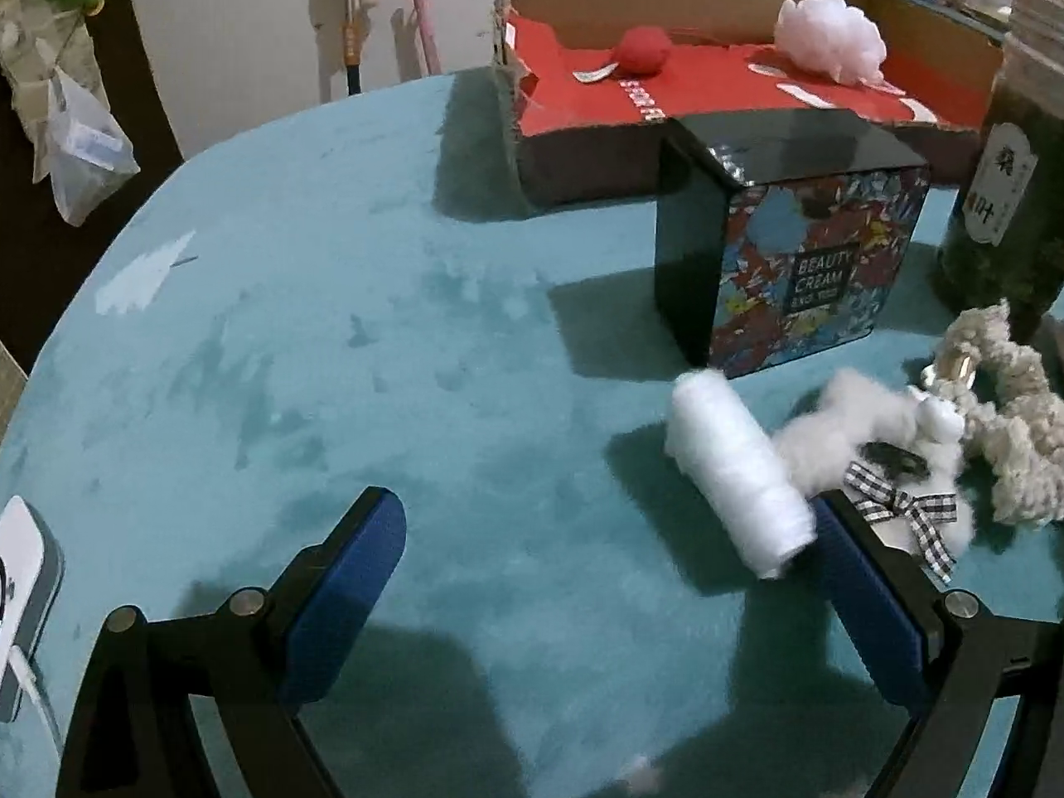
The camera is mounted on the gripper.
As seen in the photo, which lies farther from the camera: the teal cloth near [368, 318] or the red ball near [645, 49]? the red ball
how wide the white cotton roll near [718, 445] is, in centimetres? roughly 1.8 cm
